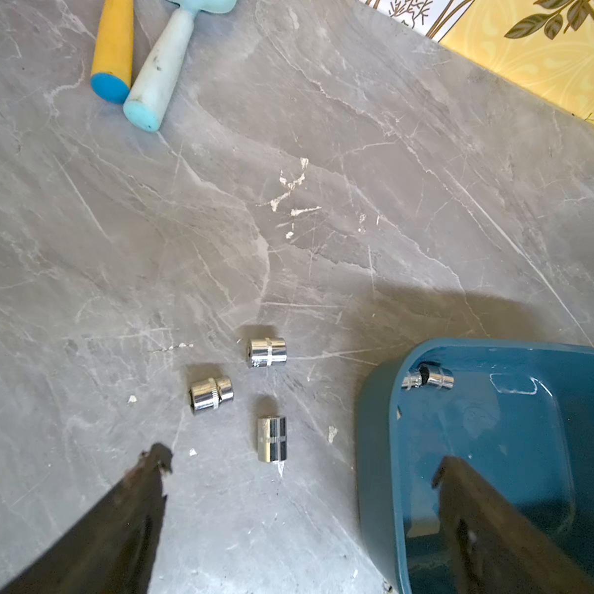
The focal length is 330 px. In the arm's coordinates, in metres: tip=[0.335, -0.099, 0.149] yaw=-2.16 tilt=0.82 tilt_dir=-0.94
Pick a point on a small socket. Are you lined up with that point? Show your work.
Small socket: at (211, 392)
Spot straight below the gripper: (223, 429)
Offset right in the picture ≈ -0.012 m
Offset up in the picture ≈ 0.022 m
Picture right, in the arm's axes = (cos(yaw), sin(yaw)) = (cos(-2.16), sin(-2.16)) = (-0.556, -0.831)
Picture up, in the arm's axes = (-sin(yaw), cos(yaw)) = (0.831, -0.556)
Move = offset right × picture right + offset up × picture up = -0.012 × (-0.556, -0.831) + 0.022 × (0.831, -0.556) = (0.025, -0.002) m
New position = tip + move = (0.335, -0.099) + (0.025, -0.002) = (0.360, -0.101) m
Distance to move = √(0.025² + (-0.002)²) = 0.025 m
Lined up (within 0.02 m)? 0.025 ≥ 0.02, so no
